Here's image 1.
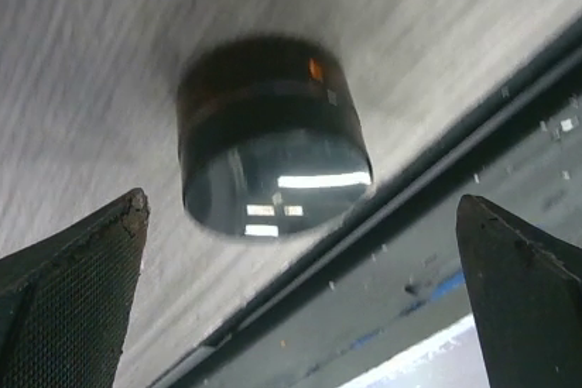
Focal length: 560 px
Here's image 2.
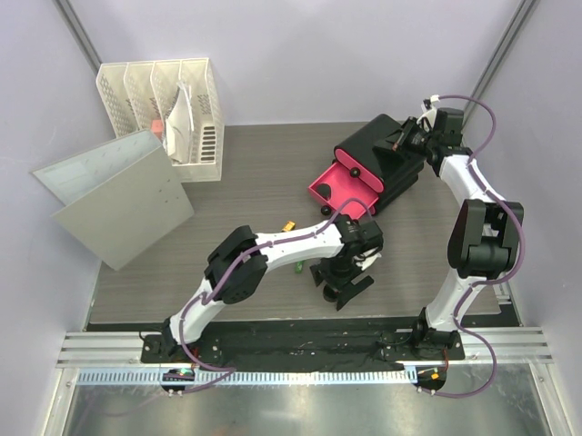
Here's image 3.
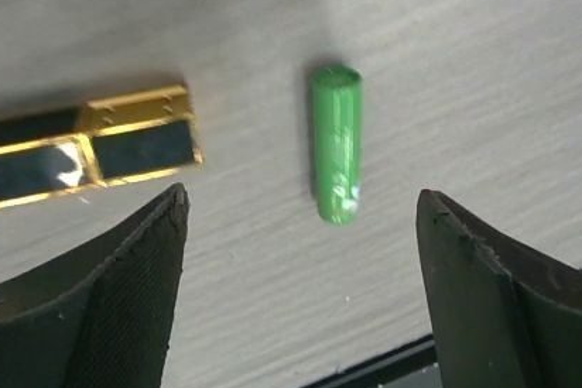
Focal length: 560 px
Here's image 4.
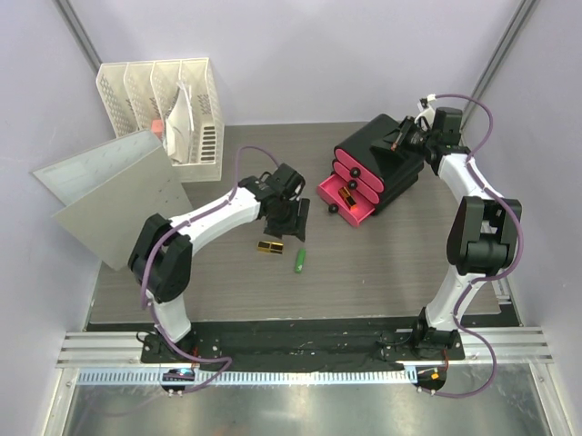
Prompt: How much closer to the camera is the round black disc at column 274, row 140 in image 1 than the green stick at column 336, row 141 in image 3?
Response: 4.0 in.

